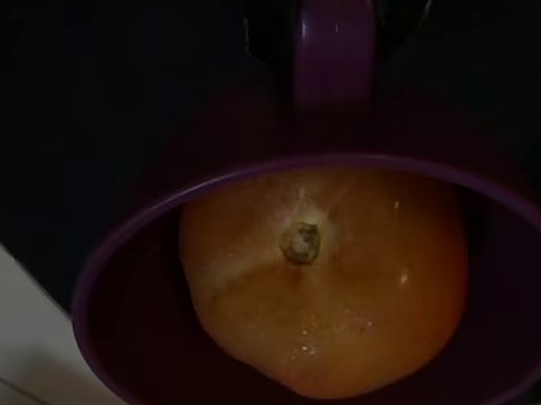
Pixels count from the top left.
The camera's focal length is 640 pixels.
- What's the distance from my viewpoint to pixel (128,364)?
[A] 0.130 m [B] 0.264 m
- [A]
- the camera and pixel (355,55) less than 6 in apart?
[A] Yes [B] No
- [A]
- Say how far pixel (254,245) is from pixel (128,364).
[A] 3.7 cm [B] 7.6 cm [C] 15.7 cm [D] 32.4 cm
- [A]
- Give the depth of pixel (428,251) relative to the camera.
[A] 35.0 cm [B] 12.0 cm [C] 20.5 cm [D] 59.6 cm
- [B]
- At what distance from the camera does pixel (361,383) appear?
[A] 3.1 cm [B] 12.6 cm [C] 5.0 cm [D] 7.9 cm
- [B]
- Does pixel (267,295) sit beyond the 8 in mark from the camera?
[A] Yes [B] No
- [B]
